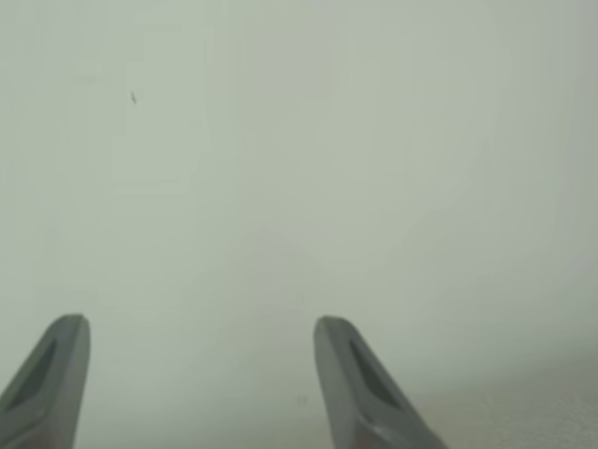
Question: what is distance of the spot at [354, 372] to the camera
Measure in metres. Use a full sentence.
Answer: Along the camera's viewing axis, the spot at [354, 372] is 0.10 m out.

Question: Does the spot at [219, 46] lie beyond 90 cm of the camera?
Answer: Nope.

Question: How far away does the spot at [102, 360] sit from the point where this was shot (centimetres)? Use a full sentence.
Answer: Seen from the camera, the spot at [102, 360] lies at a depth of 50 cm.

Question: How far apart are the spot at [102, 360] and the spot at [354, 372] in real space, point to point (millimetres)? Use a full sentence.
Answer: The spot at [102, 360] and the spot at [354, 372] are 465 mm apart.

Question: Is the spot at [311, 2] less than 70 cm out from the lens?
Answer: Yep.

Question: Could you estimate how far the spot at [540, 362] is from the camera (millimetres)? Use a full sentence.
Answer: The estimated depth of the spot at [540, 362] from the camera is 728 mm.

